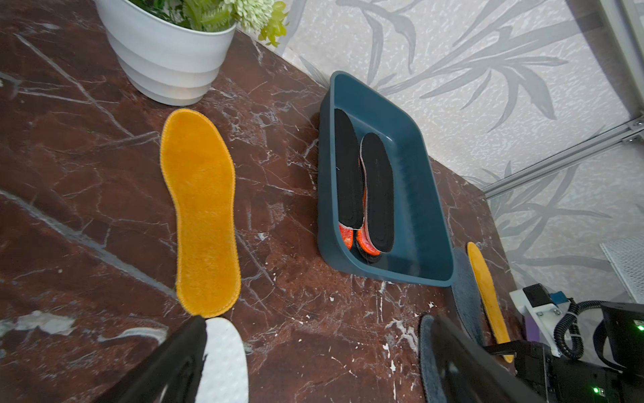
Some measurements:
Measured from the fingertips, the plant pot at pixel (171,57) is 26.9 cm away.
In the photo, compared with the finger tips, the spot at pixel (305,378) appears lower.
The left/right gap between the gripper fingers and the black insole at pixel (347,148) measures 4.7 cm right.
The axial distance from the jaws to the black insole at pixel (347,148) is 32.9 cm.
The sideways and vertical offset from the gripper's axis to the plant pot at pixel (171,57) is 14.9 cm left and 10.5 cm up.
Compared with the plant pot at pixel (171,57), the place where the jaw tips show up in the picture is lower.
